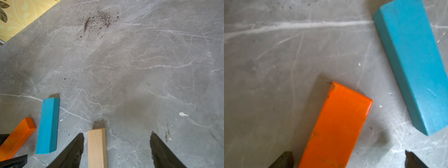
- depth to point 286,153: 0.094 m.
- the orange block at 332,144 depth (from camera): 0.087 m.
- Euclidean distance point 361,134 to the orange block at 332,144: 0.026 m.
- 3D distance between the blue block at 415,62 and point 286,153: 0.105 m.
- point 293,111 to point 294,5 straight line: 0.067 m.
